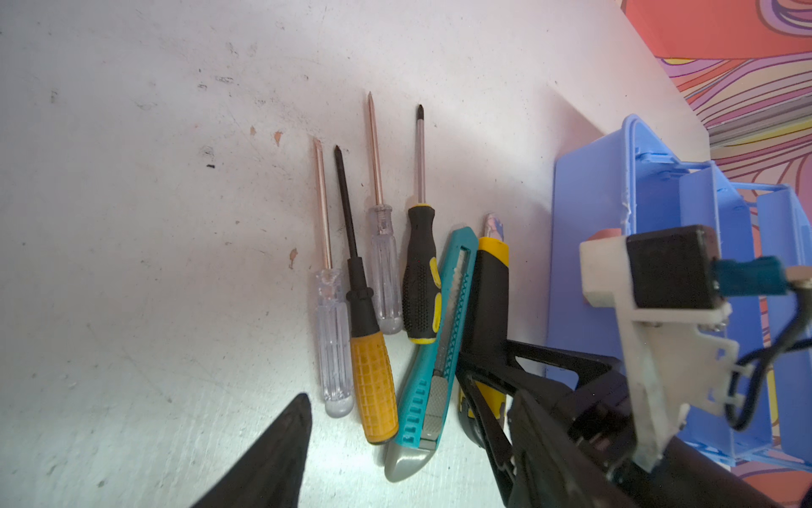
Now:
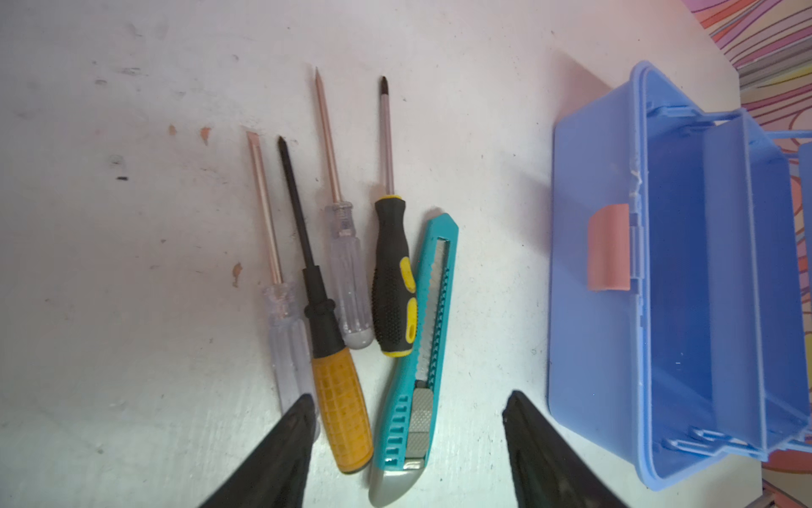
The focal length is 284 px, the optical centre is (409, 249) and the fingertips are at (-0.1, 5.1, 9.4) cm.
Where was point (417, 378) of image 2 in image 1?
[435, 367]
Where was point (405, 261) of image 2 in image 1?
[433, 261]
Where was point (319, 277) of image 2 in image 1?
[361, 267]
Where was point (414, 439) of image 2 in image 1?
[429, 421]
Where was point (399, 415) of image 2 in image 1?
[418, 397]
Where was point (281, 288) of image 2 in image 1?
[331, 272]
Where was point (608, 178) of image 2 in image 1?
[601, 208]
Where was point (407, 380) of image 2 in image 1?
[427, 367]
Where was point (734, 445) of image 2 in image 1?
[708, 452]
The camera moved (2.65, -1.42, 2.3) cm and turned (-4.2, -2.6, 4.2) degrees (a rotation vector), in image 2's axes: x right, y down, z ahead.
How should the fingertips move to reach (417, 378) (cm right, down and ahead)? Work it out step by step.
Same point in image 1: (435, 367)
Lens distortion: small
Corrected for the turn = (435, 367) rotated by (4.2, 2.6, -4.2) degrees = (455, 341)
Shift in x = 455 - 417 = 38 px
Pixels from centre = 455 - 409 = 46 px
Depth = (focal length * move right - pixels from centre * move ahead) / shift = (284 * 2.65 - 46 * 2.3) / 38 = (752.6 - 105.8) / 38 = 646.8 / 38 = 17.0 cm
Right of the camera: about 0.5 cm
Down from the camera: about 7.2 cm
From the fingertips = (right, down, depth) - fingertips = (0.5, 7.2, 17.0) - (-0.1, 5.1, 9.4) = (0.6, 2.1, 7.6) cm
Between the fingers? no
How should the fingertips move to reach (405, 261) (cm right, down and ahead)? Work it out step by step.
Same point in image 1: (433, 261)
Lens distortion: small
Corrected for the turn = (433, 261) rotated by (4.2, 2.6, -4.2) degrees = (446, 238)
Shift in x = 446 - 405 = 41 px
Pixels from centre = 446 - 409 = 37 px
Depth = (focal length * move right - pixels from centre * move ahead) / shift = (284 * 2.65 - 37 * 2.3) / 41 = (752.6 - 85.1) / 41 = 667.5 / 41 = 16.3 cm
Right of the camera = (x - centre x) * depth / focal length = (405 - 409) * 16.3 / 284 = -0.2 cm
Down from the camera = (y - centre y) * depth / focal length = (261 - 249) * 16.3 / 284 = 0.7 cm
From the fingertips = (right, down, depth) - fingertips = (-0.2, 0.7, 16.3) - (-0.1, 5.1, 9.4) = (-0.1, -4.4, 6.9) cm
Between the fingers? no
